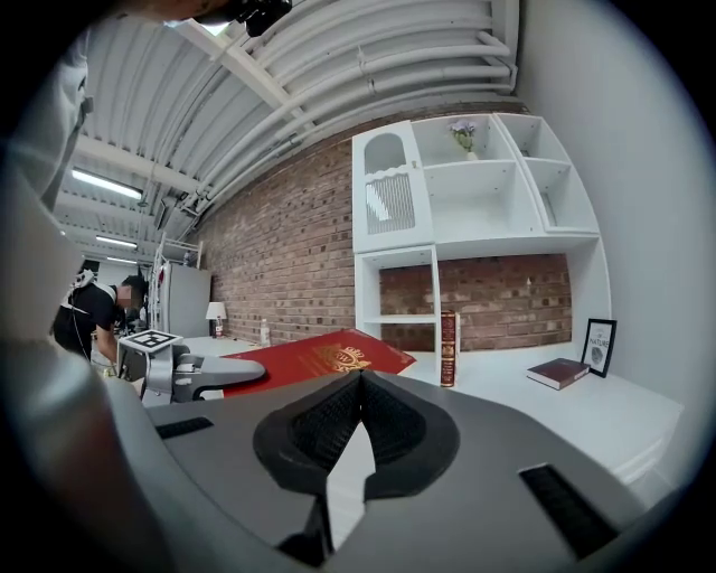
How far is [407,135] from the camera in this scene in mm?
591

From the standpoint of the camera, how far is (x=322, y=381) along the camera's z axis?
95 millimetres

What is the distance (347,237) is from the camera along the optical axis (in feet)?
3.376

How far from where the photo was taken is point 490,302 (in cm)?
68.4

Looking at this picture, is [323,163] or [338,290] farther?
[323,163]

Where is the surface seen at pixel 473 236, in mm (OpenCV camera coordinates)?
(370, -163, 485)

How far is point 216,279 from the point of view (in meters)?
1.717

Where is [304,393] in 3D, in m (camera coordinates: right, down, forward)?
(-0.030, 0.057, 0.078)

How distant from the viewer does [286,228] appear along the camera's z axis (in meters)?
1.260

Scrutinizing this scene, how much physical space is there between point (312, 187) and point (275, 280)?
796mm

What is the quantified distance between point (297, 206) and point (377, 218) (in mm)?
946

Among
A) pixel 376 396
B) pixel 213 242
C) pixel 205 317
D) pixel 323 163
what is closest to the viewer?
pixel 376 396

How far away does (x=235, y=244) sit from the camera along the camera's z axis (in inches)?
62.54

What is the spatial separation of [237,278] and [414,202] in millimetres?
1740

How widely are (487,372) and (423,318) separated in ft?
1.316

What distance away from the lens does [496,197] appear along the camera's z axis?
2.129 ft

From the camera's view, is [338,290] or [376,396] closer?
[376,396]
